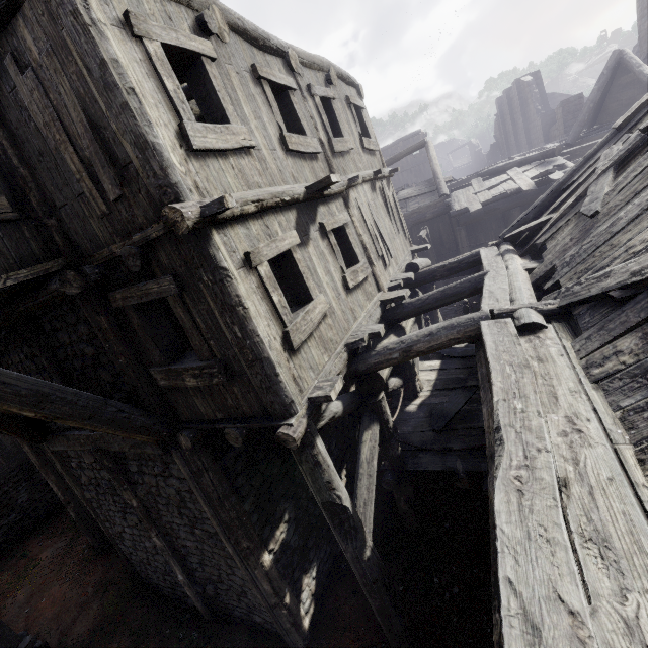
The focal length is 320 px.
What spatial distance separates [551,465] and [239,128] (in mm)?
5288

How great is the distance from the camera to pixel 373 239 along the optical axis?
26.9 ft

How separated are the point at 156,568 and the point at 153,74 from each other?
33.0 feet

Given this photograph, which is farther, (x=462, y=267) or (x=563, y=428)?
(x=462, y=267)

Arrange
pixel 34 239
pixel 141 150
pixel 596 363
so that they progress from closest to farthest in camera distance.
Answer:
pixel 596 363 → pixel 141 150 → pixel 34 239

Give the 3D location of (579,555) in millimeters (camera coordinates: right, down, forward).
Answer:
(1468, 1328, 1860)

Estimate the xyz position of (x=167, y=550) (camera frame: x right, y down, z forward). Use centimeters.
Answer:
(-339, 491, 702)

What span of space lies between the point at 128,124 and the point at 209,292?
1865 mm

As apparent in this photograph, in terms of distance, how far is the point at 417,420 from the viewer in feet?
25.5

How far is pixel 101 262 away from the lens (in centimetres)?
430

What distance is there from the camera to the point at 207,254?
364cm

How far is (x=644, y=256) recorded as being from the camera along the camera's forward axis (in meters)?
3.31

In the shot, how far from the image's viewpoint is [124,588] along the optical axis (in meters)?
8.71

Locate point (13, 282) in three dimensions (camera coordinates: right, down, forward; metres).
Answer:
(-3.65, -0.48, 3.81)

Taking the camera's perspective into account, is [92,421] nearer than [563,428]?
No

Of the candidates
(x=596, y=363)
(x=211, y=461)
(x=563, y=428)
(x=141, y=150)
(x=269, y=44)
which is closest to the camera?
(x=563, y=428)

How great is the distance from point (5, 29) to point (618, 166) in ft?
28.9

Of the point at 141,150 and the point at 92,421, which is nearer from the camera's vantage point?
the point at 141,150

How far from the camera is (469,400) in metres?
7.81

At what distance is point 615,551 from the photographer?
1.82 meters

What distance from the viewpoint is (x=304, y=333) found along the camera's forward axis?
4.73 metres

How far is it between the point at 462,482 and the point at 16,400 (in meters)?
6.86

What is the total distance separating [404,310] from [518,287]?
262cm
